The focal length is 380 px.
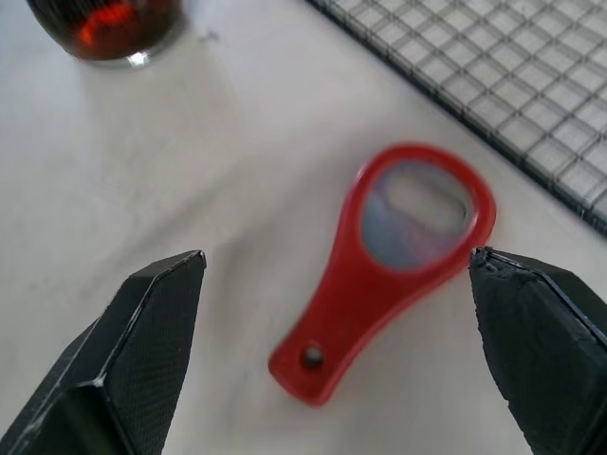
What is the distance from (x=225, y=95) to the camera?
15.9cm

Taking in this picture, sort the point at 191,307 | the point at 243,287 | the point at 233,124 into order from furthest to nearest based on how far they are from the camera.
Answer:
the point at 233,124
the point at 243,287
the point at 191,307

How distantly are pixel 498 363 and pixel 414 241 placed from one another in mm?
50

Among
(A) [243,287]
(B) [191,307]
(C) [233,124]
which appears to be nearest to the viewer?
(B) [191,307]

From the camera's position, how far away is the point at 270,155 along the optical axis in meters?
0.143

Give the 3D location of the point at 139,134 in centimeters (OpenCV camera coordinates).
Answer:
(-6.5, -3.9, 15.4)

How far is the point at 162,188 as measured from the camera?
14.1 centimetres

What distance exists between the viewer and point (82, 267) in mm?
132

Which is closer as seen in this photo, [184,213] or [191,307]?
[191,307]

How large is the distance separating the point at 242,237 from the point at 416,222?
0.197 feet

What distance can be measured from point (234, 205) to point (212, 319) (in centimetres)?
4.1

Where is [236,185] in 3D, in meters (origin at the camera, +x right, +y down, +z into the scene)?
(-0.023, -0.016, 0.139)

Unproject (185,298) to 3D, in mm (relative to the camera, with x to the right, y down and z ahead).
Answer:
(-27, 17, 88)

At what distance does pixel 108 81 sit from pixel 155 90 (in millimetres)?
24

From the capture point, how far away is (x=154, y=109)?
15.9 centimetres

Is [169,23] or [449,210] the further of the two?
[169,23]

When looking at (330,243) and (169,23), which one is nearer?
(330,243)

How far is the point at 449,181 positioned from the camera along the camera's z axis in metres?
0.134

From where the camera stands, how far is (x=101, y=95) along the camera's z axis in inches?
6.47

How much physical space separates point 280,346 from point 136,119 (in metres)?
0.112

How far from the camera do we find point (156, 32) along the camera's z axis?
16.3cm

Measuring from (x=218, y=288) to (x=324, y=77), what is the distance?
99 mm

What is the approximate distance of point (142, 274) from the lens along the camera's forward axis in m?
0.077
